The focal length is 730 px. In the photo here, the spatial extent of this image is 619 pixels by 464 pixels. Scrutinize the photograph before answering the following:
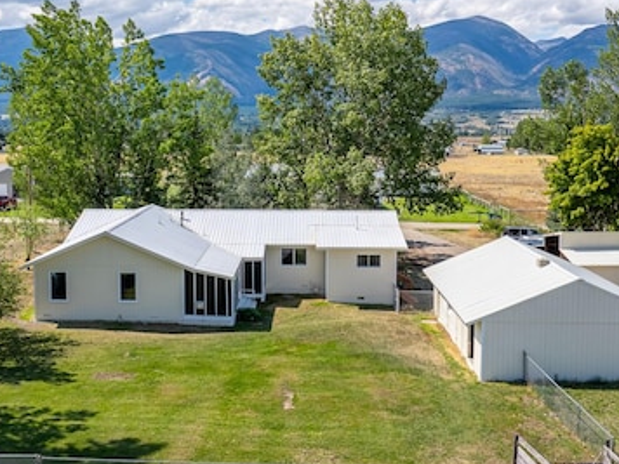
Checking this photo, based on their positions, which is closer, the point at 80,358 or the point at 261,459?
the point at 261,459

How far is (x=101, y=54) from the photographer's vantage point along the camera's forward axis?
1822 inches

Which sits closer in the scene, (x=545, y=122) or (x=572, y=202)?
(x=572, y=202)

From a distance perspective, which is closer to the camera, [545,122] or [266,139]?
[266,139]

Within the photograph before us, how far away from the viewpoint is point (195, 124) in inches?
1913

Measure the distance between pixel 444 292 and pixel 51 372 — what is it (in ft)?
48.6

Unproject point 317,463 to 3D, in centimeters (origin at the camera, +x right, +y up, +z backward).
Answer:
(16, -540, -1760)

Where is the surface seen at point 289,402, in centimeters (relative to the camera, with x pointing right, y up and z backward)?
(-60, -491, -2158)

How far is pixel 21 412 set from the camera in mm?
20479

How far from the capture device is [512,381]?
24.1m

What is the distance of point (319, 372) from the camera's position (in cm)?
2425

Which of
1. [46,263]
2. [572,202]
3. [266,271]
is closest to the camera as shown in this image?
[46,263]

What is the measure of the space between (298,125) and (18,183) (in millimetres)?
22855

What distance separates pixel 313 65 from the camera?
45.6 metres

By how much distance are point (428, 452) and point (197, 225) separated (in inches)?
845

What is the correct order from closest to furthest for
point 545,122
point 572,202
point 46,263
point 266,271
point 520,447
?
point 520,447, point 46,263, point 266,271, point 572,202, point 545,122

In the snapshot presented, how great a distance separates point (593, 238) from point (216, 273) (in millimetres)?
20539

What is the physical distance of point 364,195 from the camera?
4435 cm

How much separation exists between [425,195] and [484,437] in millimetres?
27302

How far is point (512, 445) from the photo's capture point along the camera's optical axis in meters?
19.1

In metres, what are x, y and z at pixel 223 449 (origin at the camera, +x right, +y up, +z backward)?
(-2.14, -5.32, -18.30)

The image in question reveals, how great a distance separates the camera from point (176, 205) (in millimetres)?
48617

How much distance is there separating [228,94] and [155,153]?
56.4 ft
